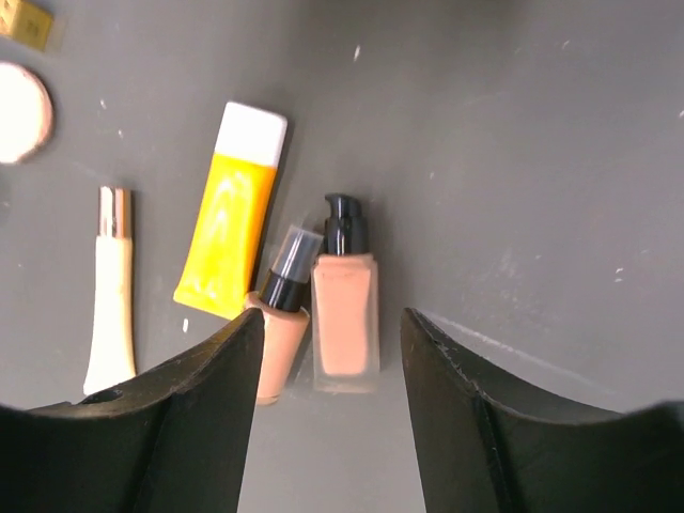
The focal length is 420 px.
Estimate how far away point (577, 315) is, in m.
0.22
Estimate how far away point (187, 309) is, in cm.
25.3
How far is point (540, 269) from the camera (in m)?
0.22
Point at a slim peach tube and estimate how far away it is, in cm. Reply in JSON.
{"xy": [111, 310], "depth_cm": 24.7}
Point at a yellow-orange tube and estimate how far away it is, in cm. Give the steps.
Pixel: (232, 224)
Edges: (207, 312), (263, 110)
Apparent size = √((263 − 207)² + (312 − 110)²) = 210 px
Actual size ≈ 11.7 cm
Depth = focal length × actual size ÷ apparent size = 420 × 11.7 ÷ 210 = 23.4 cm
